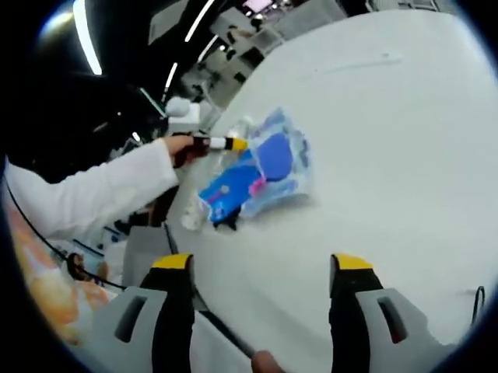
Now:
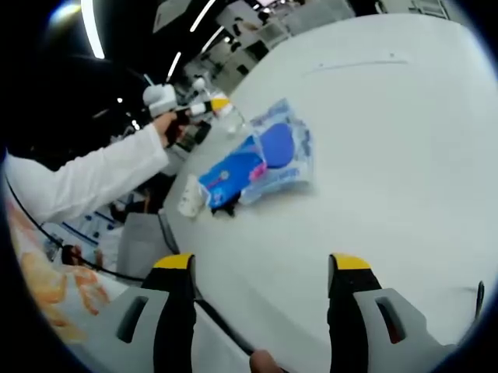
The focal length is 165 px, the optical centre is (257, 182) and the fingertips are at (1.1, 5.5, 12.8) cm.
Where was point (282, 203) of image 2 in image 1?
[283, 215]
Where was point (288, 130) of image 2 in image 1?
[285, 141]
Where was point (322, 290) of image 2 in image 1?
[324, 291]
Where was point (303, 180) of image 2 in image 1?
[302, 193]
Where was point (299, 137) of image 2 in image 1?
[297, 148]
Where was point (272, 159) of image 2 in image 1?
[271, 172]
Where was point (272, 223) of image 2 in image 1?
[274, 235]
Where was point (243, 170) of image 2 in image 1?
[242, 184]
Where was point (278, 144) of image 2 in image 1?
[276, 157]
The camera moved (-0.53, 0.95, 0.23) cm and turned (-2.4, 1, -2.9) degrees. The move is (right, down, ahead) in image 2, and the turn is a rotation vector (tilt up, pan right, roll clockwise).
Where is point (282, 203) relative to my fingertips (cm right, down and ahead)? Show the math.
Same point in image 1: (283, 215)
Lens distortion: small
Corrected for the turn = (283, 215) rotated by (2.4, -1, 2.9) degrees = (278, 209)
Parallax in y = 209 − 203 = 6 px, too small to triangulate
Estimated depth ≈ 22.6 cm
Right of the camera = (x − centre x) × depth ÷ focal length = (282 − 257) × 22.6 ÷ 165 = 3.4 cm
Down from the camera = (y − centre y) × depth ÷ focal length = (203 − 182) × 22.6 ÷ 165 = 2.9 cm
Offset = (right, down, depth) − fingertips = (3.4, 2.9, 22.6) − (1.1, 5.5, 12.8) = (2.3, -2.6, 9.8) cm
Between the fingers? no
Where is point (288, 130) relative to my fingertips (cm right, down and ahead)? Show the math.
Same point in image 1: (285, 141)
Lens distortion: small
Corrected for the turn = (285, 141) rotated by (2.4, -1, 2.9) degrees = (285, 135)
Parallax in y = 135 − 130 = 5 px, too small to triangulate
Estimated depth ≈ 27.8 cm
Right of the camera ≈ 5.4 cm
Down from the camera ≈ -9.3 cm
Offset = (right, down, depth) − fingertips = (5.4, -9.3, 27.8) − (1.1, 5.5, 12.8) = (4.3, -14.8, 15.0) cm
Between the fingers? no
